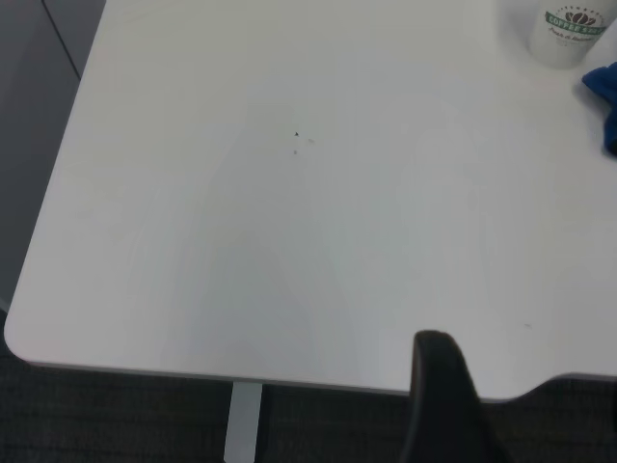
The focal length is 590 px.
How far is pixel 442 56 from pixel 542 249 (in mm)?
225

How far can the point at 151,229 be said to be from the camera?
0.520 meters

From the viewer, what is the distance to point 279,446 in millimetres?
1222

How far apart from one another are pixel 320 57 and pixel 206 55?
11.6 cm

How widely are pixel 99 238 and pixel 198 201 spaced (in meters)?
0.090

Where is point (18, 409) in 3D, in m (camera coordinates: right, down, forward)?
(-0.622, 0.360, 1.253)

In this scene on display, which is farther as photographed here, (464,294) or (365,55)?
(365,55)

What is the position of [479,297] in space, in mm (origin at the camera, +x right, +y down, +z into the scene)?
(137, 49, 495)

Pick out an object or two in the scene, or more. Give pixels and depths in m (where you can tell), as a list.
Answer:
- rag (607, 85)
- cup (568, 34): 0.561 m

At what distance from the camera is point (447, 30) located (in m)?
0.619

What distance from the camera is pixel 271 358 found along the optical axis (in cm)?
47.3

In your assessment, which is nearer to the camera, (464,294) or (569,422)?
(464,294)

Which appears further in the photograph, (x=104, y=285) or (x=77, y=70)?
(x=77, y=70)

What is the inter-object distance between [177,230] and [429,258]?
0.725 ft

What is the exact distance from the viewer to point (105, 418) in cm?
124.4

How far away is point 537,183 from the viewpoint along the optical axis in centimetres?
54.1

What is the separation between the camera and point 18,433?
1.231 m

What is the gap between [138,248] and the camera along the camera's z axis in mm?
513
